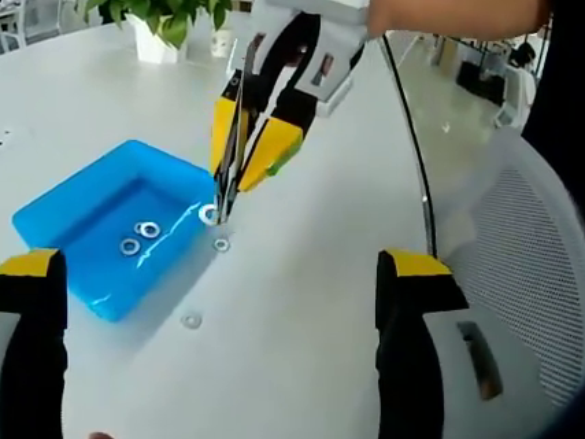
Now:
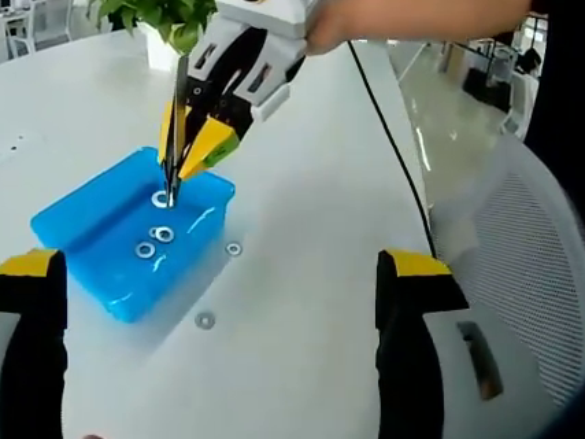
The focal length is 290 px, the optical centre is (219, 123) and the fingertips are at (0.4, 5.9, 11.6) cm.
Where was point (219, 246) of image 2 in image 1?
[206, 242]
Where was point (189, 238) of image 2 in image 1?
[175, 233]
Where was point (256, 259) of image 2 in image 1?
[248, 256]
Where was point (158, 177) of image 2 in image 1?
[144, 172]
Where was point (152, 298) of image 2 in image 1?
[137, 296]
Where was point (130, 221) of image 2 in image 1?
[115, 217]
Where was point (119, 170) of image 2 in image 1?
[104, 165]
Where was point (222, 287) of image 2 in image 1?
[210, 284]
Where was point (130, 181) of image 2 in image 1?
[115, 176]
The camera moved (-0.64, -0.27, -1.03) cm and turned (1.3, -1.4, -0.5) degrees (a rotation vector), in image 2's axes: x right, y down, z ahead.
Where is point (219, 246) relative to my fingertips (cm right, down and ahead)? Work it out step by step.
Same point in image 1: (206, 242)
Lens distortion: small
Corrected for the turn = (206, 242) rotated by (-1.3, 1.4, 0.5) degrees = (212, 250)
Disparity in x = 212 - 219 = -7 px, too small to triangulate
Depth ≈ 27.3 cm
Right of the camera ≈ 0.1 cm
Down from the camera ≈ 12.3 cm
Offset = (right, down, depth) - fingertips = (0.1, 12.3, 27.3) - (0.4, 5.9, 11.6) = (-0.3, 6.4, 15.7) cm
Between the fingers? no
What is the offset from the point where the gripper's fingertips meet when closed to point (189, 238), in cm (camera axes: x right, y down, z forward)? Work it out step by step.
Same point in image 1: (175, 233)
Lens distortion: small
Corrected for the turn = (175, 233) rotated by (-1.3, 1.4, 0.5) degrees = (181, 240)
Disparity in x = 181 - 189 = -8 px, too small to triangulate
Depth ≈ 23.2 cm
Right of the camera ≈ -2.5 cm
Down from the camera ≈ 9.7 cm
Offset = (right, down, depth) - fingertips = (-2.5, 9.7, 23.2) - (0.4, 5.9, 11.6) = (-2.9, 3.8, 11.6) cm
Between the fingers? no
